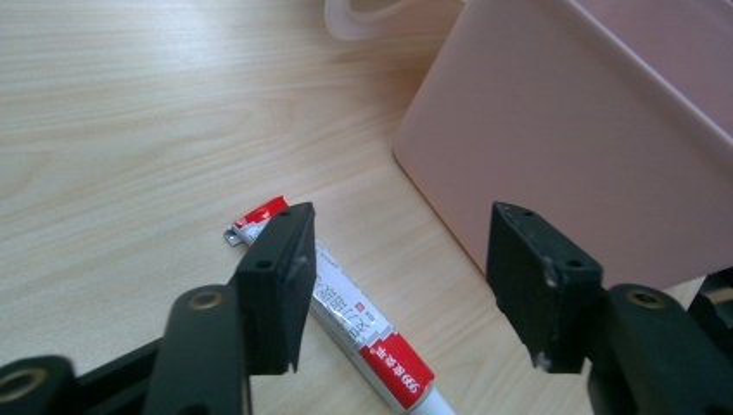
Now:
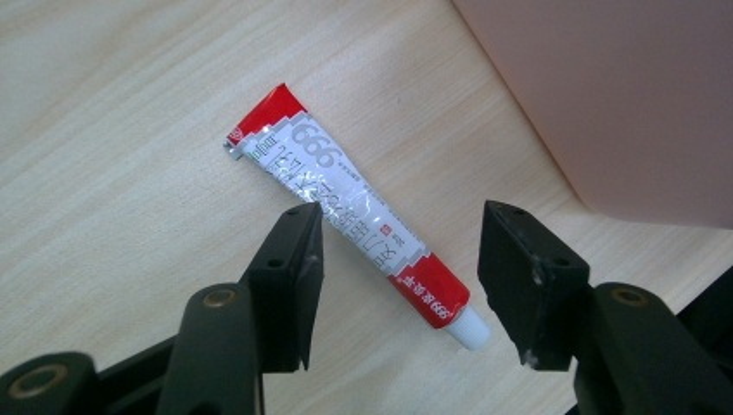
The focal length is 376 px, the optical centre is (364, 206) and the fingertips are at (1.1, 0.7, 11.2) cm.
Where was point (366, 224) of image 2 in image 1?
[344, 299]
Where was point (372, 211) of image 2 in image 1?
[348, 291]
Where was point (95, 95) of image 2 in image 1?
[127, 184]
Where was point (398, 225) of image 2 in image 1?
[370, 305]
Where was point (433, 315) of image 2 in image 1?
[403, 390]
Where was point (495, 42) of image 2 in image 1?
[433, 189]
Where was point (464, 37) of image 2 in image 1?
[410, 189]
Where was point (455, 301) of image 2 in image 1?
[423, 377]
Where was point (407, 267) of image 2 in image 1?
[378, 340]
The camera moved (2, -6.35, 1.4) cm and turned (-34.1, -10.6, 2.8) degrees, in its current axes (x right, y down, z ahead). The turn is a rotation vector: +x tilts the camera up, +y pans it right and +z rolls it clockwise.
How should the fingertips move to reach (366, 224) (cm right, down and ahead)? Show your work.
Match in image 1: (344, 299)
Lens distortion: small
Corrected for the turn = (344, 299) rotated by (34.1, 10.6, -2.8) degrees = (416, 66)
Parallax in y = 66 − 224 = -158 px
Pixels from centre = 66 − 206 = -140 px
Depth = (focal length × move down − pixels from centre × move ahead) ÷ parallax = (376 × (-6.35) − (-140) × 1.4) ÷ (-158) = (-2387.6 − (-196)) ÷ (-158) = -2191.6 ÷ (-158) = 13.9 cm
Right of the camera = (x − centre x) × depth ÷ focal length = (366 − 364) × 13.9 ÷ 376 = 0.1 cm
Down from the camera = (y − centre y) × depth ÷ focal length = (224 − 206) × 13.9 ÷ 376 = 0.7 cm
From the fingertips = (right, down, depth) − fingertips = (0.1, 0.7, 13.9) − (1.1, 0.7, 11.2) = (-1.0, 0.0, 2.7) cm
Would the fingertips close on that exact spot? no
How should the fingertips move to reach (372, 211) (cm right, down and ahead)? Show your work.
Match in image 1: (348, 291)
Lens distortion: small
Corrected for the turn = (348, 291) rotated by (34.1, 10.6, -2.8) degrees = (420, 57)
Parallax in y = 57 − 211 = -154 px
Pixels from centre = 57 − 206 = -149 px
Depth = (focal length × move down − pixels from centre × move ahead) ÷ parallax = (376 × (-6.35) − (-149) × 1.4) ÷ (-154) = (-2387.6 − (-208.6)) ÷ (-154) = -2179 ÷ (-154) = 14.1 cm
Right of the camera = (x − centre x) × depth ÷ focal length = (372 − 364) × 14.1 ÷ 376 = 0.3 cm
Down from the camera = (y − centre y) × depth ÷ focal length = (211 − 206) × 14.1 ÷ 376 = 0.2 cm
From the fingertips = (right, down, depth) − fingertips = (0.3, 0.2, 14.1) − (1.1, 0.7, 11.2) = (-0.8, -0.5, 2.9) cm
Would the fingertips close on that exact spot? no
